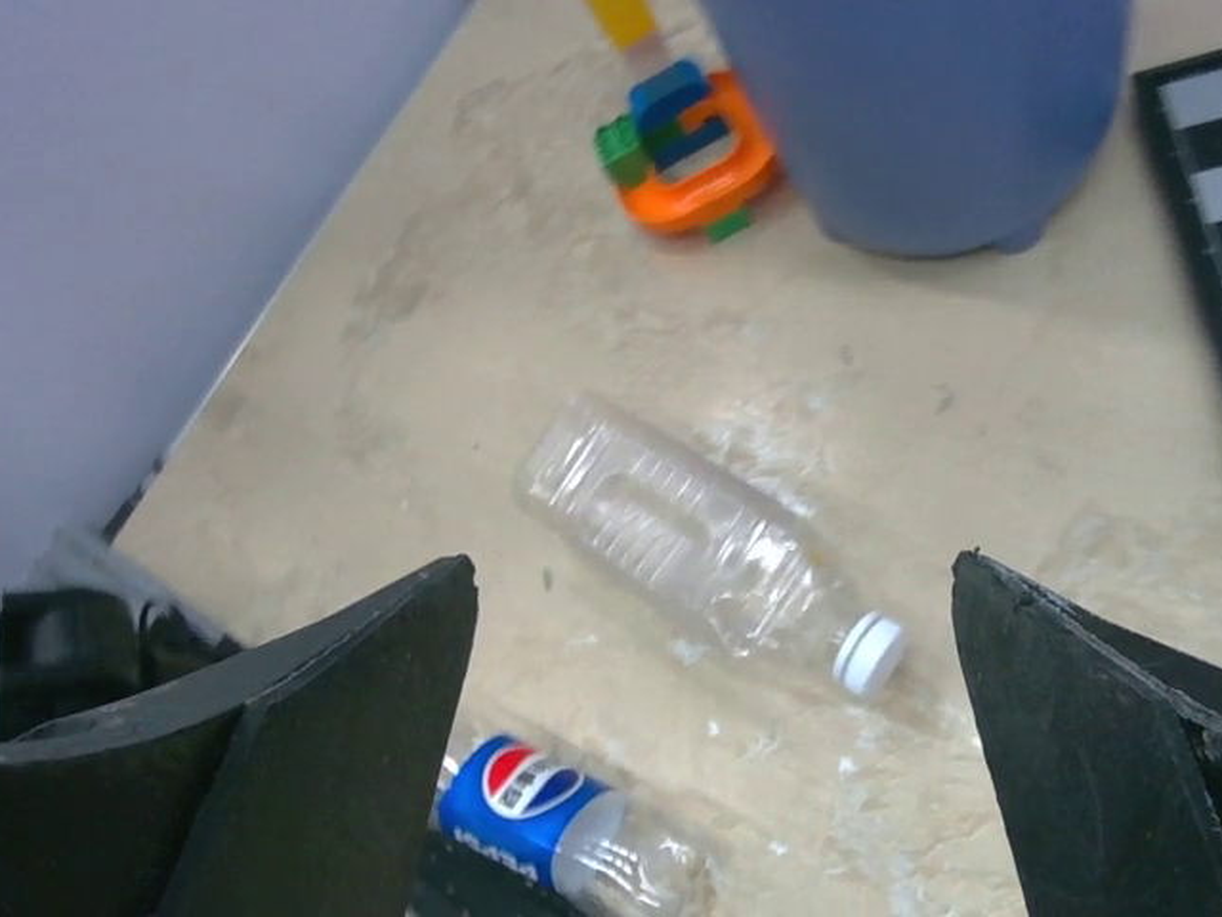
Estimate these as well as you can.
Would the white cap at (877, 640) appear on the right or left if this photo were shown unmirrored? Answer: right
Which thirds line could the white cap at (877, 640) reach without crossing the centre of the frame: right or left? Answer: right
